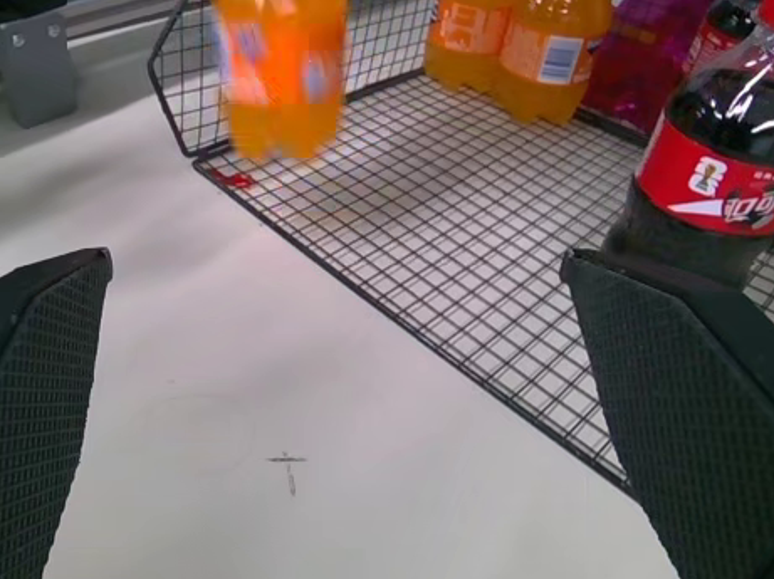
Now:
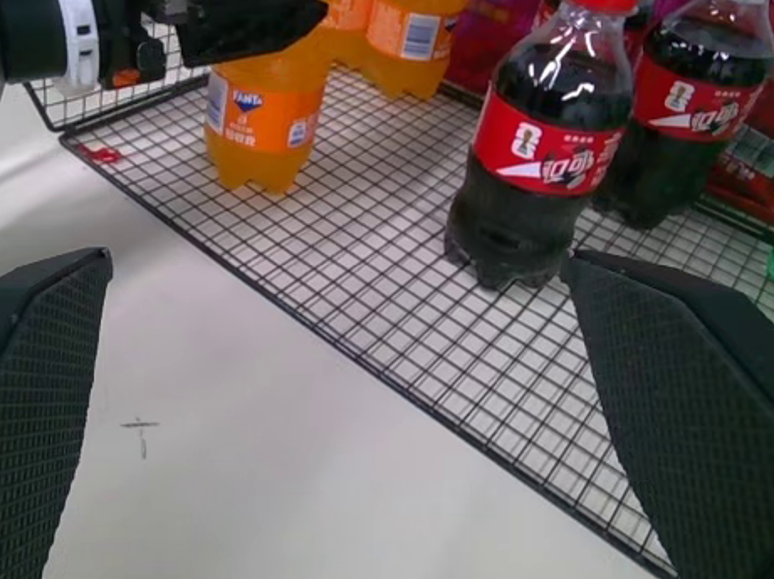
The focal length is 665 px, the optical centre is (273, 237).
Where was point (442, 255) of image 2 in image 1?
hidden
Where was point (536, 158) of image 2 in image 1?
[718, 195]
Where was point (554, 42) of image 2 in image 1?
[746, 70]
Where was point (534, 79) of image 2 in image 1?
[719, 110]
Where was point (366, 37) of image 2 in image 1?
[500, 61]
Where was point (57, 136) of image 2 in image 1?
[191, 161]
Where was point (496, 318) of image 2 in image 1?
hidden
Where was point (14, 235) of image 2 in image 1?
[155, 260]
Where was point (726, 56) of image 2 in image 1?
out of view
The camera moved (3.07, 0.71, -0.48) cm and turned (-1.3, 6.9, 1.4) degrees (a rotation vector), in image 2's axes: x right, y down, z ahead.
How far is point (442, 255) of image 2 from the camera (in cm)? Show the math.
Same point in image 1: hidden, so can't triangulate
Depth ≈ 35.9 cm
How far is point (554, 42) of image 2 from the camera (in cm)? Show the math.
Same point in image 1: (746, 70)
Lens distortion: small
With the camera's turn undone = (746, 70) rotated by (1.3, -6.9, -1.4) degrees = (633, 57)
Parallax in x = 633 − 554 = 79 px
Pixels from centre = 633 − 273 = 360 px
Depth = (focal length × move right − pixels from centre × move ahead) / parallax = (665 × 3.07 − 360 × (-0.48)) / 79 = (2041.55 − (-172.8)) / 79 = 2214.35 / 79 = 28.0 cm
